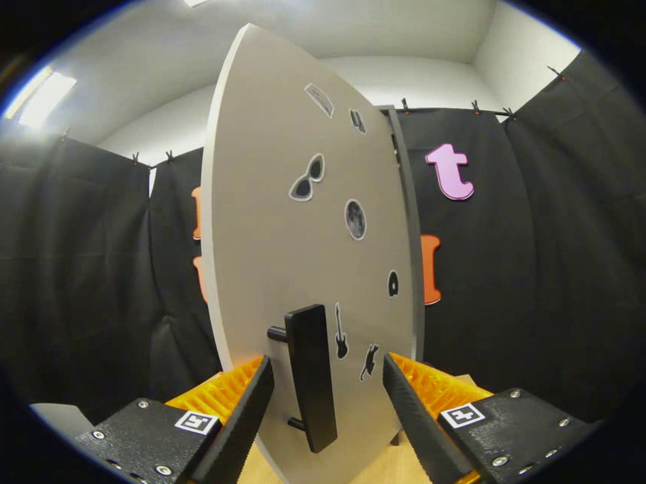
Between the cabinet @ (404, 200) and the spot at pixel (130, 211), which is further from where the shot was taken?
The spot at pixel (130, 211).
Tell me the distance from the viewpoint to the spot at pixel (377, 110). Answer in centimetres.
43.8 centimetres.
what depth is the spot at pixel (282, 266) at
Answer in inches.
7.4 inches.
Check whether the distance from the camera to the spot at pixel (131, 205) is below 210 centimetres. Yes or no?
Yes.
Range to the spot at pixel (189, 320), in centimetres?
109.5 centimetres.
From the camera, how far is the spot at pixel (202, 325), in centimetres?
108.8 centimetres.
